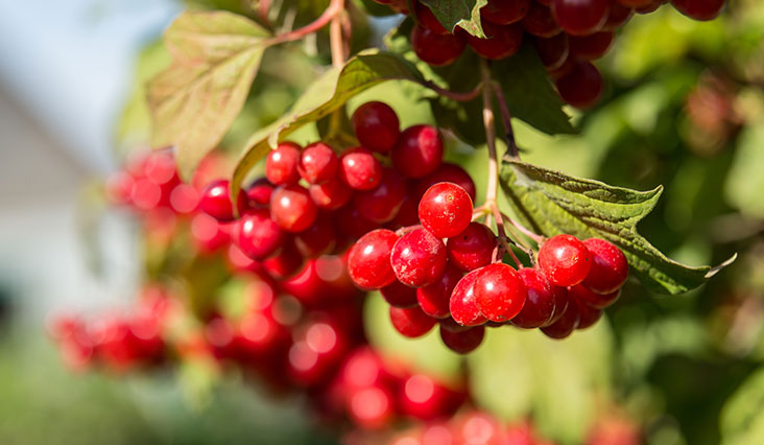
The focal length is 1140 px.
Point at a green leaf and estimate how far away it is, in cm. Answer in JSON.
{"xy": [596, 219], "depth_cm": 19.9}
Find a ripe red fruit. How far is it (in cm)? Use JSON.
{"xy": [535, 300], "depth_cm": 18.9}
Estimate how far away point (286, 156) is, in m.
0.216
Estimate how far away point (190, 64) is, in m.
0.237
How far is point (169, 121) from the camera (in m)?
0.237
